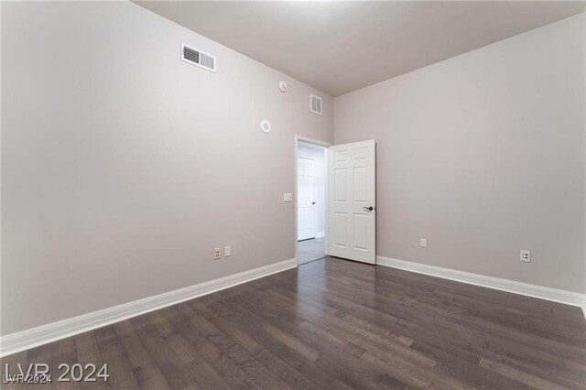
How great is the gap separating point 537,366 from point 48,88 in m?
4.15

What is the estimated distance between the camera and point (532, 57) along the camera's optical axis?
8.97 feet

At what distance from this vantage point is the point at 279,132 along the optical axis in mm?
3701

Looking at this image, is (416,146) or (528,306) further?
(416,146)

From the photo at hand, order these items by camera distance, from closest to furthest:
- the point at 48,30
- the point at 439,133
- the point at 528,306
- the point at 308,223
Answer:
the point at 48,30 → the point at 528,306 → the point at 439,133 → the point at 308,223

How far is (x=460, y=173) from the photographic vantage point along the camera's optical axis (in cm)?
324

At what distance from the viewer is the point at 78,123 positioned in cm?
208

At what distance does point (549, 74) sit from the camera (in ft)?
8.68

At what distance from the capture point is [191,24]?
2.65 m

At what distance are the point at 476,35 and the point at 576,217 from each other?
7.39ft

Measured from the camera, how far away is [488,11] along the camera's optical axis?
7.97 feet

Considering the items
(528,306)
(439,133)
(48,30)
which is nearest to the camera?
(48,30)

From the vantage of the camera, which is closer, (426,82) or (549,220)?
(549,220)

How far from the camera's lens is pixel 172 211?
262 cm

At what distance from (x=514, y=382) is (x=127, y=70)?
3858mm

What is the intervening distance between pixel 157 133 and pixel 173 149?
0.72 ft

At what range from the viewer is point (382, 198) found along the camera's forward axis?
3.99 metres

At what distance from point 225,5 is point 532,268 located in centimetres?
433

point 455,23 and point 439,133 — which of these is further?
point 439,133

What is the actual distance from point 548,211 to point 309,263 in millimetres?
3065

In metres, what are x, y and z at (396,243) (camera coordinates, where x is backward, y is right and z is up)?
(-3.83, 1.63, -0.76)

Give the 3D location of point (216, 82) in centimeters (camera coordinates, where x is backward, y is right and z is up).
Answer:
(-299, -94, 138)

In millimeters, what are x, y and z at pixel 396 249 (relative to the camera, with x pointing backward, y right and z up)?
(-3826, 1624, -859)
